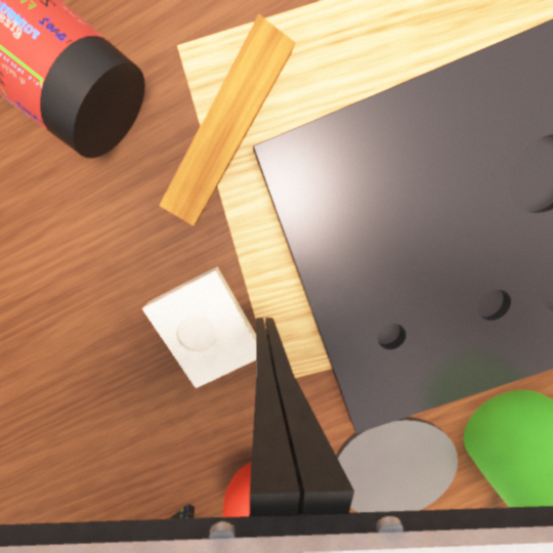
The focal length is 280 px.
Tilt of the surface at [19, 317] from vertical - 90°
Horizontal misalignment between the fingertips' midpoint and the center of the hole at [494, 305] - 0.15 m
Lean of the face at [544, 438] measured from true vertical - 2°
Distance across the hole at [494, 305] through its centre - 0.02 m
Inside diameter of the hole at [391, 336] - 0.02 m
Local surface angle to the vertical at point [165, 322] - 90°
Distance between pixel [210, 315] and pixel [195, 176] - 0.08 m
